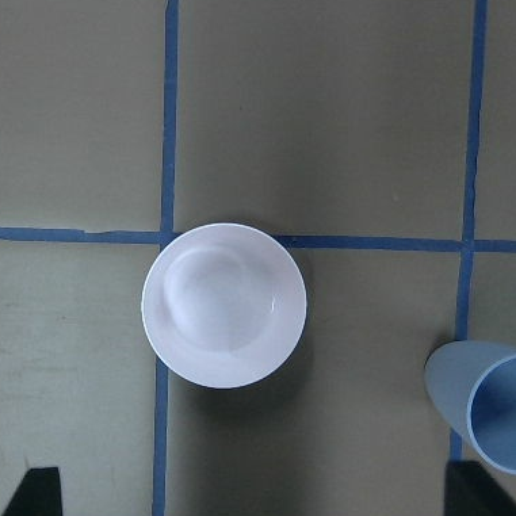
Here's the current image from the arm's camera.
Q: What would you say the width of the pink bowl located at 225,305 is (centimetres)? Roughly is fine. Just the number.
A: 12
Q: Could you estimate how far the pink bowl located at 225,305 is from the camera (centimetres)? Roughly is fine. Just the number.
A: 50
